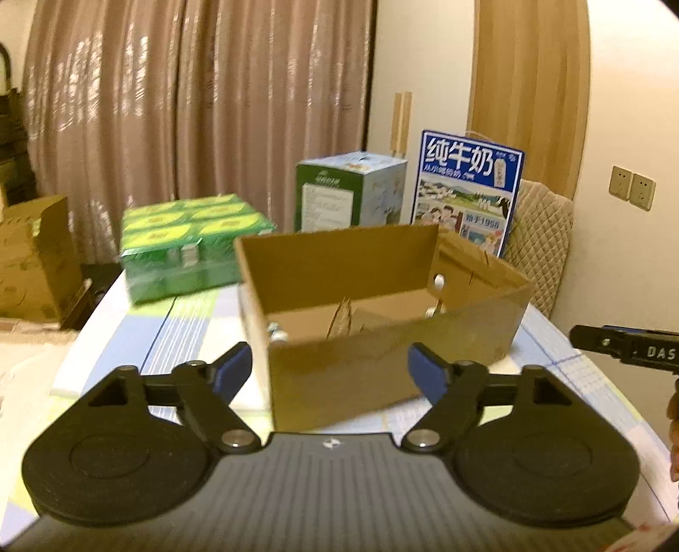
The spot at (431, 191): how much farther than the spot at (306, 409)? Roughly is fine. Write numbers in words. Thirty-eight centimetres.
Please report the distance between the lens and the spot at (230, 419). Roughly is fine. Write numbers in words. Seven centimetres.
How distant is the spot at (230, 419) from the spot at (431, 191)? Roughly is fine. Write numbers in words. Sixty-seven centimetres.
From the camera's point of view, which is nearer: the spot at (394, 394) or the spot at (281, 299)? The spot at (394, 394).
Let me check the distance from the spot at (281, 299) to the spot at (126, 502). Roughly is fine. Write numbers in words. Forty-three centimetres.
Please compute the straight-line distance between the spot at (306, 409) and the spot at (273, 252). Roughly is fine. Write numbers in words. Twenty-two centimetres.
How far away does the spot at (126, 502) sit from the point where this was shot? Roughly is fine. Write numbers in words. Three centimetres.
